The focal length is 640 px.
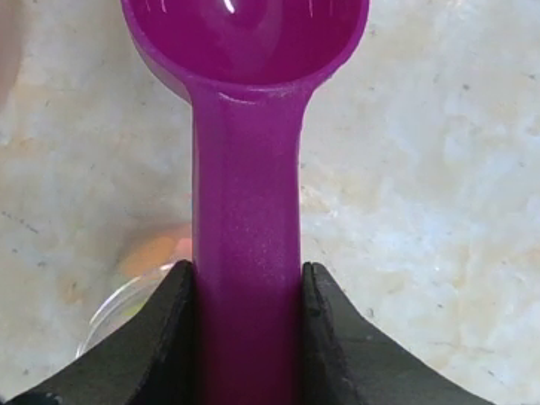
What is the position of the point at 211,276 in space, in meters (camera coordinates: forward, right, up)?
(0.126, -0.011, -0.014)

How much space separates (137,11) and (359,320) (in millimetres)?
79

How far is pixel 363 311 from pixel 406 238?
0.117 feet

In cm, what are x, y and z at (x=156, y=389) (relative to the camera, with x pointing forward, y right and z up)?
(8.2, -1.4, -2.4)

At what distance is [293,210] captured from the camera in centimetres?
12.9

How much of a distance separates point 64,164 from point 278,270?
14.7 centimetres

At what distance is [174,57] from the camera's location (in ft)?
0.433

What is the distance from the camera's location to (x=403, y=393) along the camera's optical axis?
80 mm

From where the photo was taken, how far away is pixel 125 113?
24.3 centimetres

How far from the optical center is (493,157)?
0.260 metres

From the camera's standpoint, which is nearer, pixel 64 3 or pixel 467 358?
pixel 64 3

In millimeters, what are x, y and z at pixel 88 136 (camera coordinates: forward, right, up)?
(243, -69, 25)

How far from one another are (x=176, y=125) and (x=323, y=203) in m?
0.066

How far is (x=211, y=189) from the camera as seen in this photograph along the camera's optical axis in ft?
0.418

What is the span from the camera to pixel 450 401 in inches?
3.07

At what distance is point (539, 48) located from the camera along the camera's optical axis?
251 mm

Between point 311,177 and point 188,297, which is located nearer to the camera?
point 188,297

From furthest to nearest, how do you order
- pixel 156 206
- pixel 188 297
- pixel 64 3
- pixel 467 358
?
pixel 467 358, pixel 156 206, pixel 64 3, pixel 188 297

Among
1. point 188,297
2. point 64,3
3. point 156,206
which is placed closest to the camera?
point 188,297

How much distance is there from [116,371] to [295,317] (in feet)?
0.159

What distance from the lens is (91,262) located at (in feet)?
0.837

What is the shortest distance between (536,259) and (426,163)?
0.065 meters

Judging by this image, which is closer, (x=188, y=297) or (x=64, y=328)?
(x=188, y=297)
